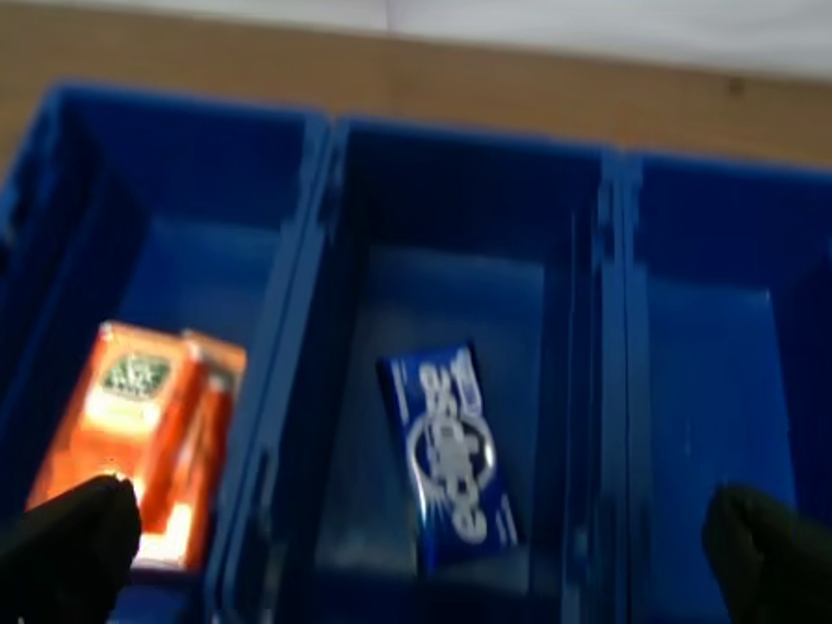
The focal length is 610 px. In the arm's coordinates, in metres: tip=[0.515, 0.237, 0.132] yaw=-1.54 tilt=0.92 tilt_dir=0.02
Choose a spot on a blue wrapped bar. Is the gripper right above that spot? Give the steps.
Blue wrapped bar: at (450, 455)
Where the gripper would land: (420, 527)
Gap right in the picture ≈ 0.010 m
Gap up in the picture ≈ 0.024 m
Picture right, in the arm's axes = (cos(yaw), sin(yaw)) = (cos(-1.54), sin(-1.54)) = (0.031, -1.000)
Picture up, in the arm's axes = (-sin(yaw), cos(yaw)) = (1.000, 0.031)
Move = gap right * picture right + gap up * picture up = 0.010 * (0.031, -1.000) + 0.024 * (1.000, 0.031) = (0.024, -0.009) m
Target = tip + move = (0.515, 0.237) + (0.024, -0.009) = (0.539, 0.228) m
Distance to move = sqrt(0.024^2 + (-0.009)^2) = 0.026 m
Lined up (within 0.02 m)? 0.026 >= 0.02, so no
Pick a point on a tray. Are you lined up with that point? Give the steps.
Tray: at (617, 234)
Where the gripper would land: (420, 527)
Gap right in the picture ≈ 0.059 m
Gap up in the picture ≈ 0.085 m
Picture right, in the arm's axes = (cos(yaw), sin(yaw)) = (cos(-1.54), sin(-1.54)) = (0.031, -1.000)
Picture up, in the arm's axes = (-sin(yaw), cos(yaw)) = (1.000, 0.031)
Move = gap right * picture right + gap up * picture up = 0.059 * (0.031, -1.000) + 0.085 * (1.000, 0.031) = (0.087, -0.056) m
Target = tip + move = (0.515, 0.237) + (0.087, -0.056) = (0.602, 0.181) m
Distance to move = sqrt(0.087^2 + (-0.056)^2) = 0.103 m
Lined up (within 0.02 m)? 0.103 >= 0.02, so no
